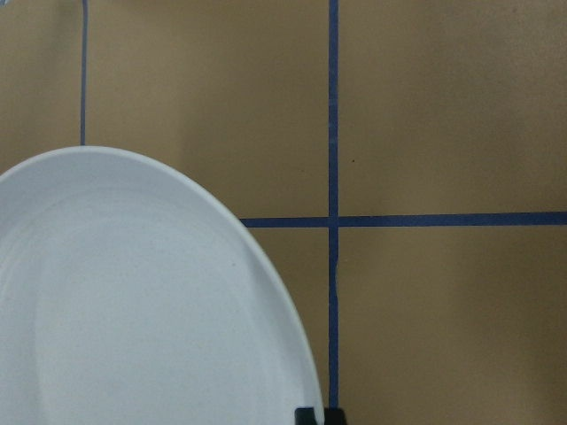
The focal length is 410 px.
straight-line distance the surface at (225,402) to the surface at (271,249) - 25.2cm
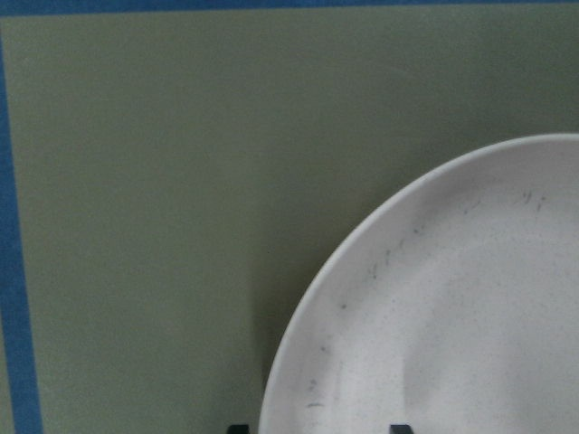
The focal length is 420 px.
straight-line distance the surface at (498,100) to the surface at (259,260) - 12.1cm
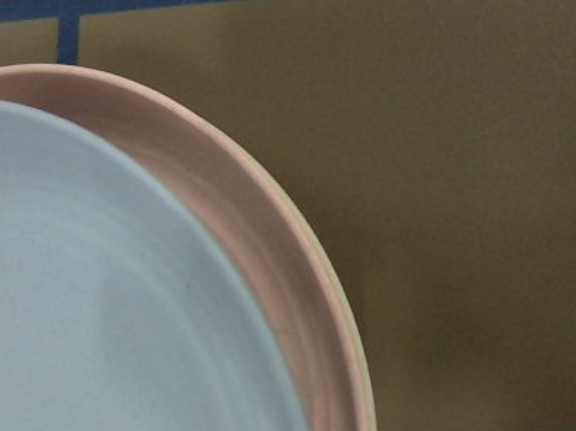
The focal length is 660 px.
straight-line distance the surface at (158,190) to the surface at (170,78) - 7.5cm
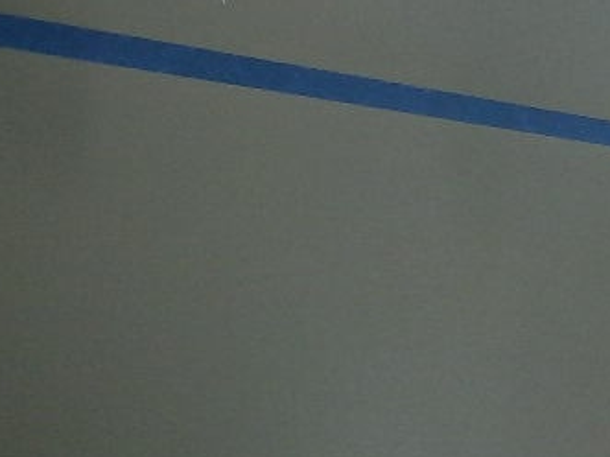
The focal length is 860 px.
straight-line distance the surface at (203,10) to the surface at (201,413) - 12.9cm
